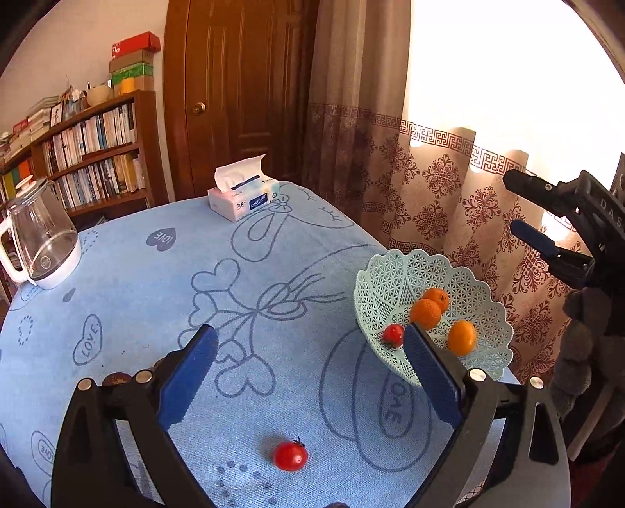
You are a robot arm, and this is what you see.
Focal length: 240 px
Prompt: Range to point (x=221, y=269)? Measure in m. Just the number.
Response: 0.333

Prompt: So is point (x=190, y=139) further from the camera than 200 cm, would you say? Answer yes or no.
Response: No

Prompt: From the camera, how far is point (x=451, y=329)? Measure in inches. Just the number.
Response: 9.7

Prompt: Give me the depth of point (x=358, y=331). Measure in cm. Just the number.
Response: 27.1

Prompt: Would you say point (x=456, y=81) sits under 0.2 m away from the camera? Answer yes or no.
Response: No

